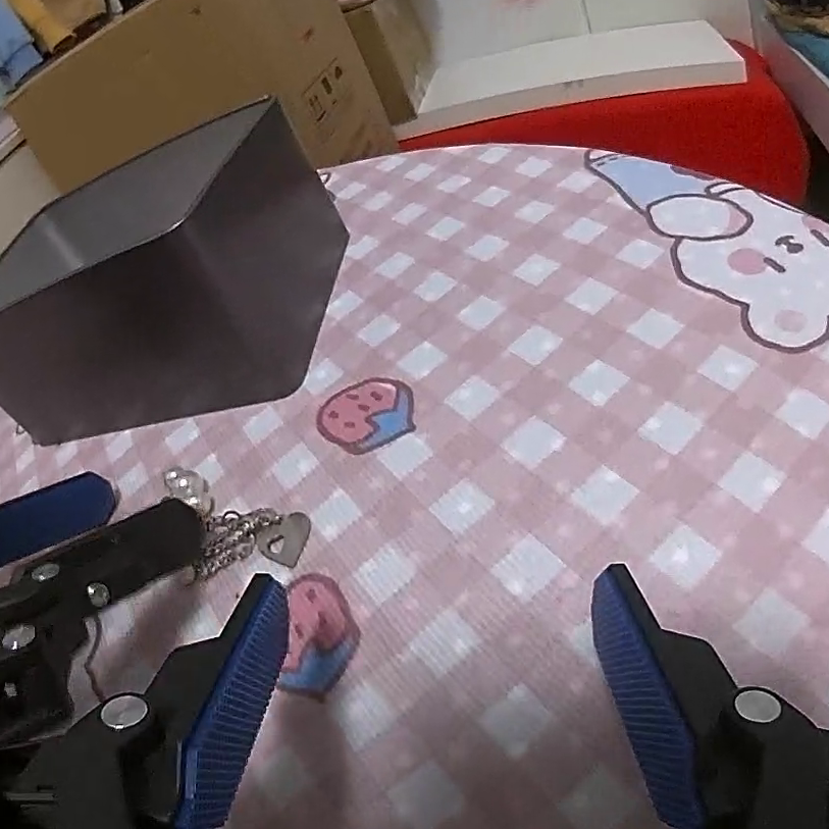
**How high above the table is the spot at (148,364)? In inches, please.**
1.1

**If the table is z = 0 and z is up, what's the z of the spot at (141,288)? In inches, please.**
2.2

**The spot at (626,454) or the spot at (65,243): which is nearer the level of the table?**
spot at (626,454)

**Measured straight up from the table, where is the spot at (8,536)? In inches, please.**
1.1

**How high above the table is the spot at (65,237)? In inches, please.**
1.9

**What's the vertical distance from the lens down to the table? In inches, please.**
4.9

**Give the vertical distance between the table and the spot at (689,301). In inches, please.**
0.0

